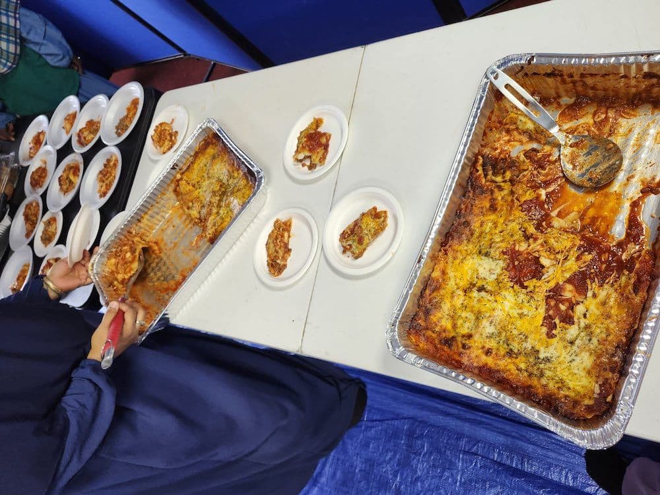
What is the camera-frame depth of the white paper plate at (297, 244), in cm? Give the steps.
Edges: (286, 208), (286, 288)
Real span across the line of sight ≈ 30.6 cm
Span in pixels = 288 - 208 = 80 px
Focal length ≈ 440 px
Depth = focal length * real span / span in pixels = 440 * 30.6 / 80 = 168.3 cm
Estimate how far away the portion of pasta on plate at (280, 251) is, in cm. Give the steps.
Edges: (278, 218), (277, 277)
Real span across the line of sight ≈ 23.2 cm
Span in pixels = sqrt((278 - 277)^2 + (277 - 218)^2) = 59 px
Depth = focal length * real span / span in pixels = 440 * 23.2 / 59 = 173.0 cm
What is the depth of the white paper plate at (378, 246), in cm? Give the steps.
Edges: (363, 187), (363, 277)
Real span across the line of sight ≈ 31.2 cm
Span in pixels = 277 - 187 = 90 px
Depth = focal length * real span / span in pixels = 440 * 31.2 / 90 = 152.5 cm
